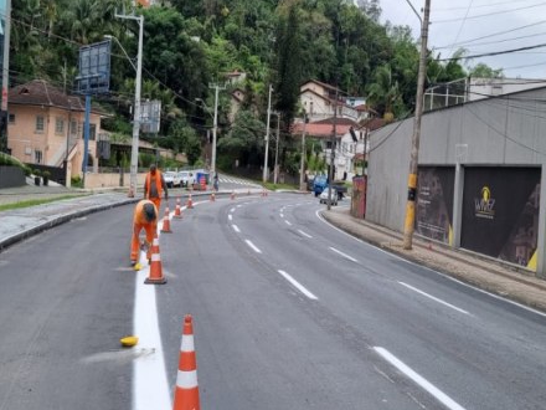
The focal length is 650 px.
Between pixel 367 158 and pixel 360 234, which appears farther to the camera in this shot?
pixel 367 158

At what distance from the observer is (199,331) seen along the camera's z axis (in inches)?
304

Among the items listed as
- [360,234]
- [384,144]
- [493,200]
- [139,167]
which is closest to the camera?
[493,200]

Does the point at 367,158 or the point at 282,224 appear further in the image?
the point at 367,158

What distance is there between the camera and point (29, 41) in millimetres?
60484

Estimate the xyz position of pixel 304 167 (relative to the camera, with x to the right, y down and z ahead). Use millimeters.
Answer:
(3826, -4579, 77905)

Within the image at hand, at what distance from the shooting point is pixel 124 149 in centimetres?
6250

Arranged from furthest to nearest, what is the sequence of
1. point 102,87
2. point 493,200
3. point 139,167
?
point 139,167, point 102,87, point 493,200

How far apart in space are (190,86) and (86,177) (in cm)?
3188

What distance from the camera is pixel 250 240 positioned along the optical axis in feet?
61.4

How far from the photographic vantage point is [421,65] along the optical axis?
20530 millimetres

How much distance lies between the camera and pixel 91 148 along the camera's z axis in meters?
53.9

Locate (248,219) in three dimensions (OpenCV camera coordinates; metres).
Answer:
(-1.02, 0.60, 27.29)

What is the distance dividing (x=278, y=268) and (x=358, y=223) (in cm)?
1918

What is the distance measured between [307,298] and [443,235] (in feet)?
45.5

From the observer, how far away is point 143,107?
158 feet

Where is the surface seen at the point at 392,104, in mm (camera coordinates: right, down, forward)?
(13569, -11323, 72898)

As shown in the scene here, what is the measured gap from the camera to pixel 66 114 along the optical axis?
167ft

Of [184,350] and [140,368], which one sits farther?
[140,368]

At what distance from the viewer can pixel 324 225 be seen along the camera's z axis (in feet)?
95.6

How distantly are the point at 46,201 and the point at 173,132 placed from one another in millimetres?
43854

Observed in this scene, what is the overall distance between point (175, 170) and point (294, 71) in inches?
985

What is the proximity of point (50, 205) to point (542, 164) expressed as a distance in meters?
18.3
